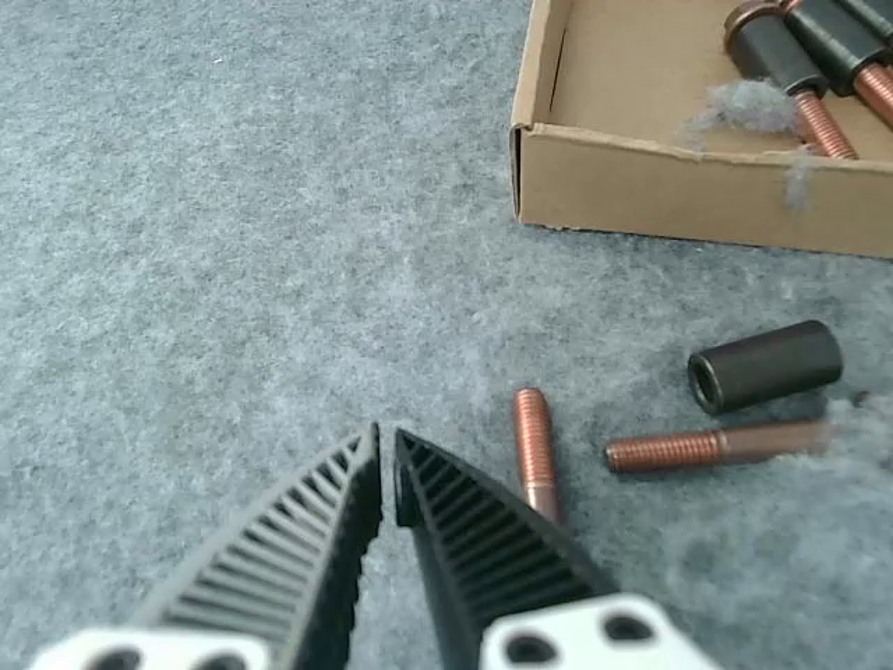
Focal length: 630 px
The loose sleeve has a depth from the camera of 157 mm.
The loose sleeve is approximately 16 mm in width.
